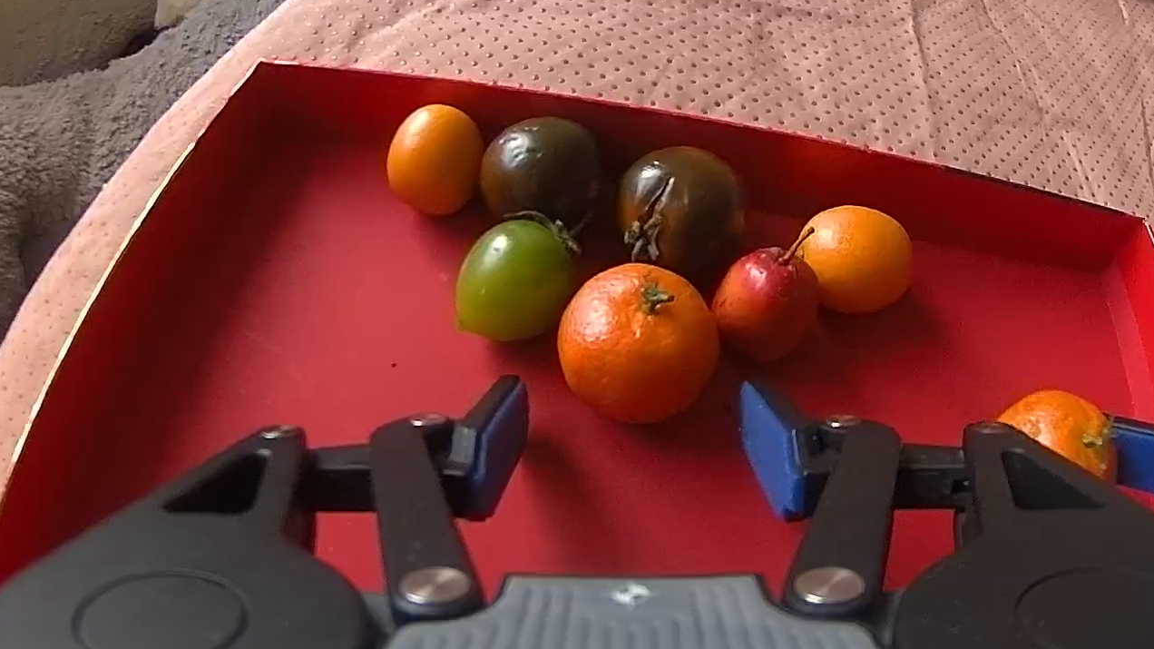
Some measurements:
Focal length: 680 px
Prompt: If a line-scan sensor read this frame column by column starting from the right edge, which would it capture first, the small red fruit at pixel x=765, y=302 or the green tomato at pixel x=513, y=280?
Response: the small red fruit

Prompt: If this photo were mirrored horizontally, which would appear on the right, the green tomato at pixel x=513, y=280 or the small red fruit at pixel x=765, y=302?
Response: the green tomato

